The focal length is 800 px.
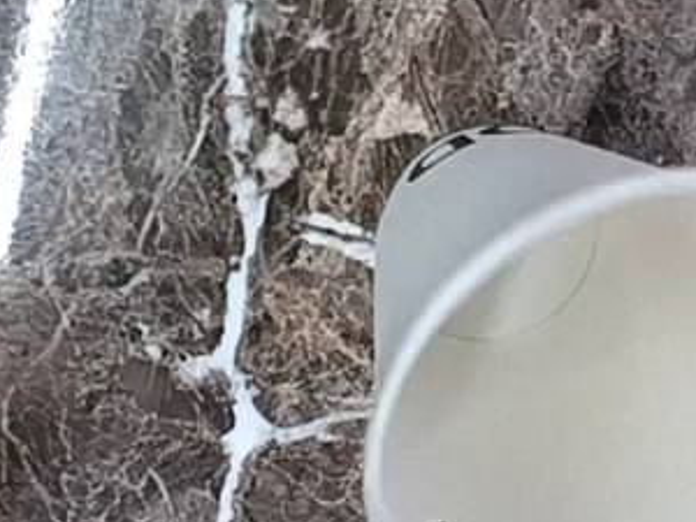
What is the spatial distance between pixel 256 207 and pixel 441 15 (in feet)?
0.233

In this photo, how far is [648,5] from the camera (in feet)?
0.658

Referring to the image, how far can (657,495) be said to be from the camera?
0.480 feet

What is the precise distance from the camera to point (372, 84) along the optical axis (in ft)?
0.668

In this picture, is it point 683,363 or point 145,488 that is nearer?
point 683,363

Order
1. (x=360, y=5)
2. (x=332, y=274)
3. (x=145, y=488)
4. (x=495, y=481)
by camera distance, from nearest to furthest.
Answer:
1. (x=495, y=481)
2. (x=360, y=5)
3. (x=332, y=274)
4. (x=145, y=488)

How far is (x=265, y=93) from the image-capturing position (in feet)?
0.664

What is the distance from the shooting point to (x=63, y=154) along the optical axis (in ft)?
0.670

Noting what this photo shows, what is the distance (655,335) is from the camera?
0.559 feet

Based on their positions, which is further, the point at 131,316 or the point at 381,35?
the point at 131,316

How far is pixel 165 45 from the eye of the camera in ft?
0.643

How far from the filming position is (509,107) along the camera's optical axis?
20.8 centimetres

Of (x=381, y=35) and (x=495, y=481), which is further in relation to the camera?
(x=381, y=35)

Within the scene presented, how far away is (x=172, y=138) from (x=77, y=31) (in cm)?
3.8

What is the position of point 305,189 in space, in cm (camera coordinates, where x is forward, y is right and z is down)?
(21.2, -1.1, -1.9)

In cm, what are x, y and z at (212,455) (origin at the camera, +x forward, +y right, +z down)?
(24.0, -4.2, 6.1)

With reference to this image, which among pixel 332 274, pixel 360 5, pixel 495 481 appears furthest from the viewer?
pixel 332 274

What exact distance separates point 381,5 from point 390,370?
0.119 metres

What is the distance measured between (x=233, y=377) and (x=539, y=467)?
0.101m

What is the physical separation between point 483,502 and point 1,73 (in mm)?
160

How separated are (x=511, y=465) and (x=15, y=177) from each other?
0.148 meters

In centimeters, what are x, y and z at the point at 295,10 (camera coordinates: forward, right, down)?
(19.5, -1.3, -6.4)

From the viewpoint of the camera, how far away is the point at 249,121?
205mm
